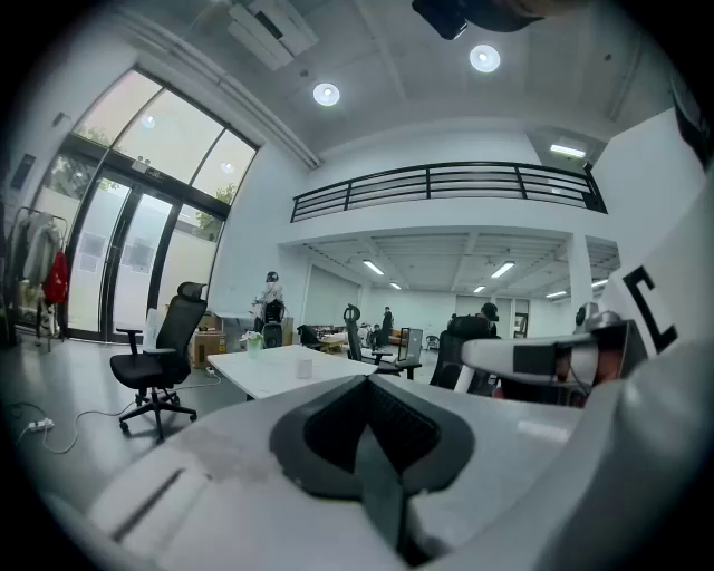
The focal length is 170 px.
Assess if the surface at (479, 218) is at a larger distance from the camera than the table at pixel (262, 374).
yes
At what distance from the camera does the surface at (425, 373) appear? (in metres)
3.81
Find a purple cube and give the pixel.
no purple cube in this image
